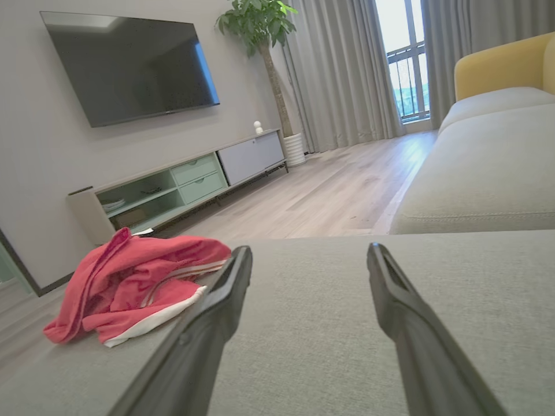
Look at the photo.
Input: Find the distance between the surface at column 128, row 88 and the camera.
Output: 2.27 m
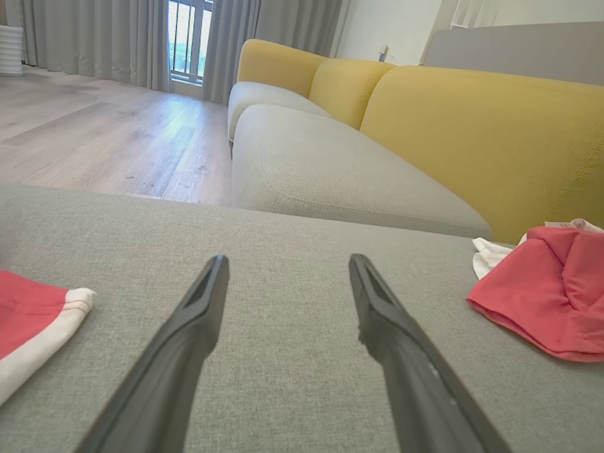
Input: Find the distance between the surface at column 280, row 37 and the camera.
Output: 3.22 m
